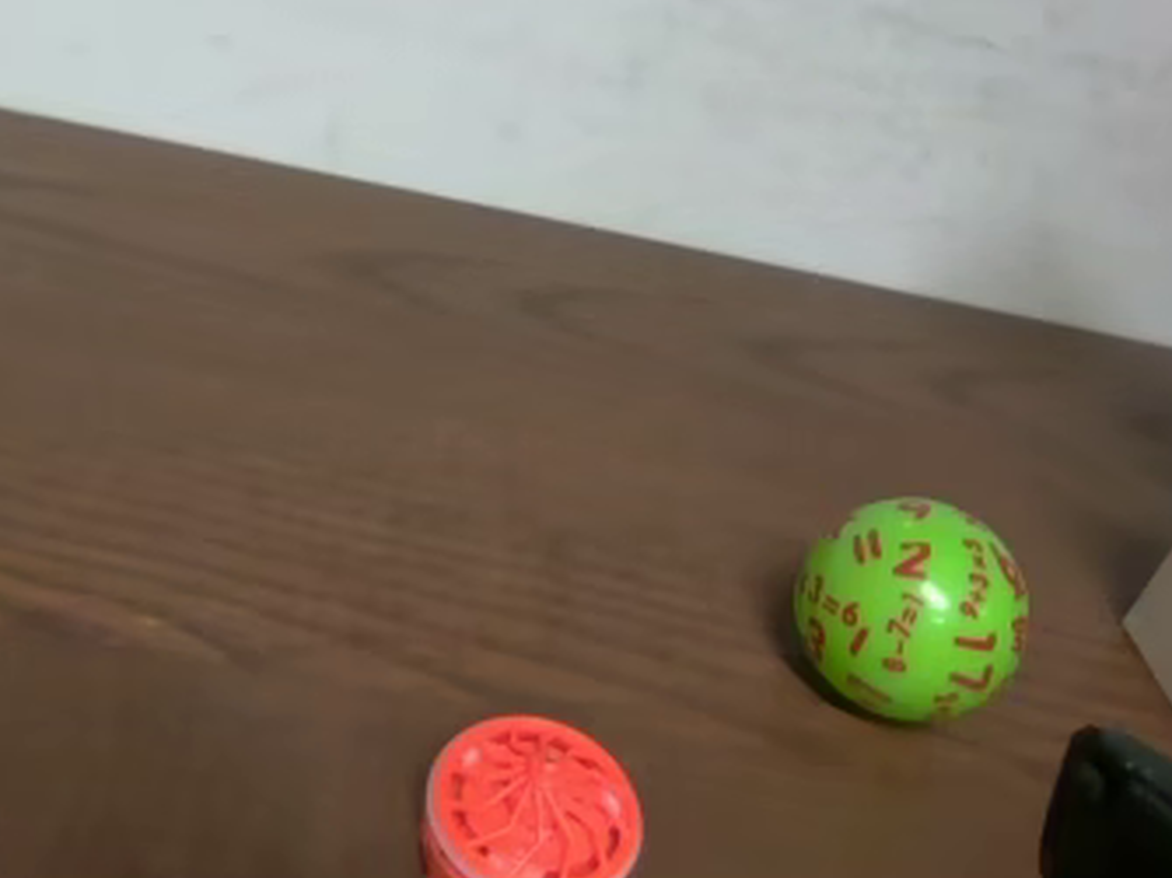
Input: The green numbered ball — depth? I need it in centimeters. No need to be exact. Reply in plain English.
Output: The z-distance from the camera to the green numbered ball is 32 centimetres.
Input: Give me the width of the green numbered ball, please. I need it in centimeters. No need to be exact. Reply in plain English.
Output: To grasp the green numbered ball, the gripper must open about 6 centimetres.
